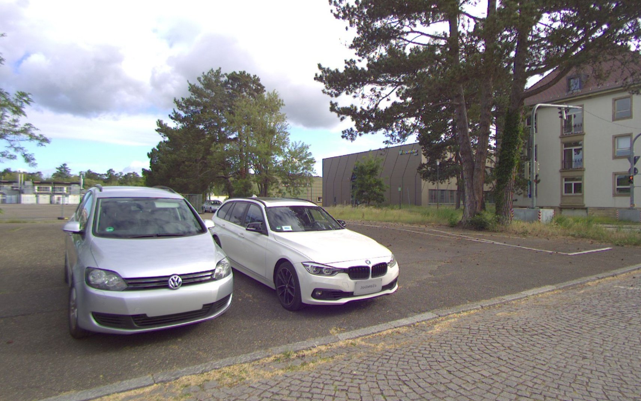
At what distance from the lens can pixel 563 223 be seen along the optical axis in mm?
16603

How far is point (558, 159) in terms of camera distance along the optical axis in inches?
1588

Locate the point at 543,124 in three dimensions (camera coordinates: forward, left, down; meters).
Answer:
(41.64, -24.67, -8.08)

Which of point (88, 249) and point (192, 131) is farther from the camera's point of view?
point (192, 131)

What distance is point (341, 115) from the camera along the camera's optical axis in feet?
50.8

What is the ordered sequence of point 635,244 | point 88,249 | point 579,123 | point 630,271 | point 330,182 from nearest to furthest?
point 88,249
point 630,271
point 635,244
point 579,123
point 330,182

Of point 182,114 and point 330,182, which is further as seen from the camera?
point 330,182

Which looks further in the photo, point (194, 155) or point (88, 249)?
point (194, 155)

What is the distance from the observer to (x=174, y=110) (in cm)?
4732

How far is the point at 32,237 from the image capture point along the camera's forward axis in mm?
9968

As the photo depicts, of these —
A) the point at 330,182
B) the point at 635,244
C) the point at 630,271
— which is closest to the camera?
the point at 630,271

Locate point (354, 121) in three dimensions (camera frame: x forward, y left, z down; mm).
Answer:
(17948, -1640, -3665)

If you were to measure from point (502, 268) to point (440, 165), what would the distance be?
1498 inches

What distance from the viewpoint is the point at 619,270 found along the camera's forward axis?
8503mm

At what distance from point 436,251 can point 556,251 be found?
3.69 meters

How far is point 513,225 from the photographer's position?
16392 millimetres

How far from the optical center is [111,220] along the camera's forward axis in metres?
5.41

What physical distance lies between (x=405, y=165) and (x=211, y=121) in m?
30.3

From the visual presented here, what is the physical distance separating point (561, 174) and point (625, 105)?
8118 mm

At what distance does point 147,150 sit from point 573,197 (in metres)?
68.4

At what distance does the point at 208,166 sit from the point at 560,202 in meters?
41.5

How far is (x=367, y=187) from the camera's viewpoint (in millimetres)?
46415

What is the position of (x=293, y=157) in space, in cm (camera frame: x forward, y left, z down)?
(4240, 314, -474)
